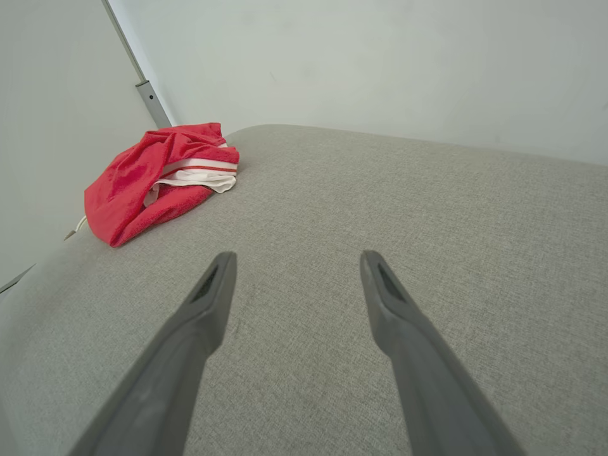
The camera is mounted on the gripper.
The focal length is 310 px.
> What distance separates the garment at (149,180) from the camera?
approximately 33 centimetres
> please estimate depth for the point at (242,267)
approximately 25 centimetres
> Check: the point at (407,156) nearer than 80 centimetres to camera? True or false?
true
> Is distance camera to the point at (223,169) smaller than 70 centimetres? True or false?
true
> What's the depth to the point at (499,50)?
approximately 38 centimetres
